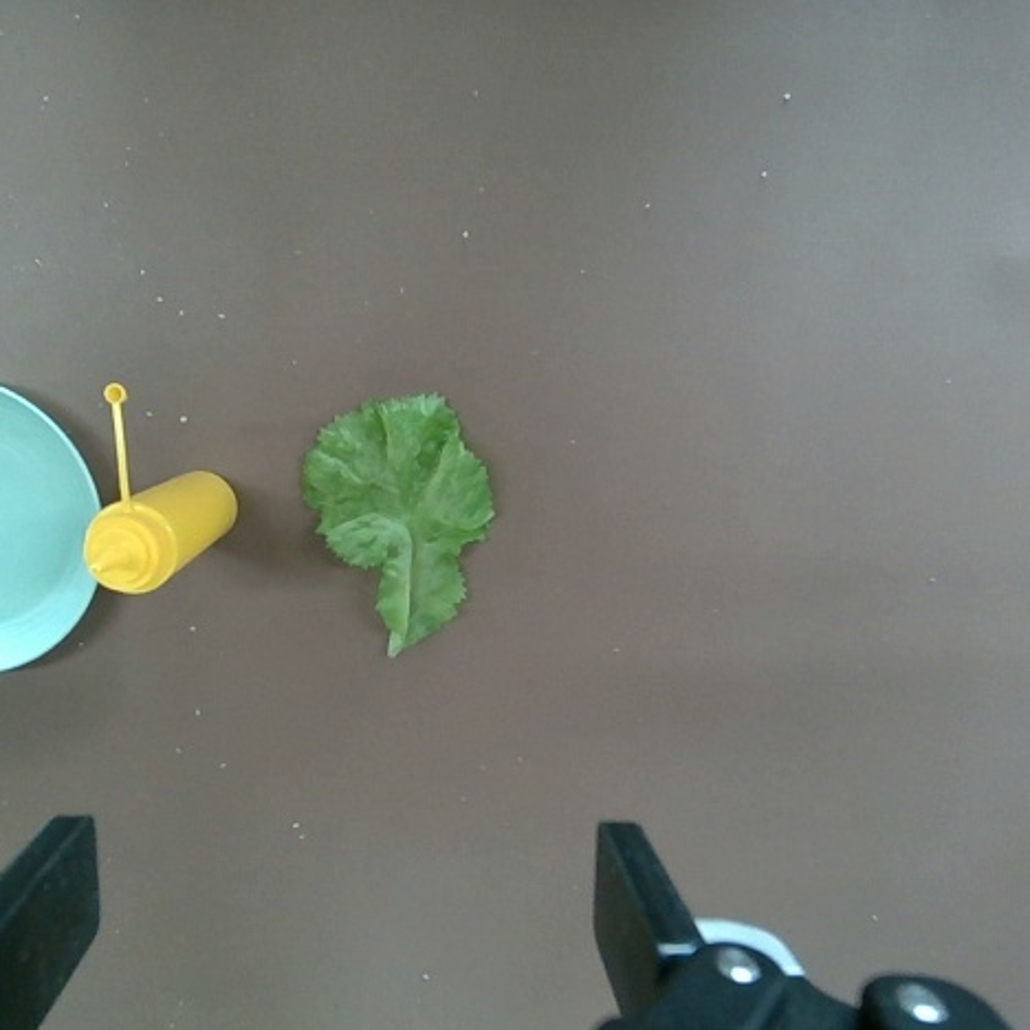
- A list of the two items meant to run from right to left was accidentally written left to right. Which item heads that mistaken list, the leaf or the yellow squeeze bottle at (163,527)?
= the yellow squeeze bottle
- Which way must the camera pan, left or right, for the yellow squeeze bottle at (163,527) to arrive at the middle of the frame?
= left
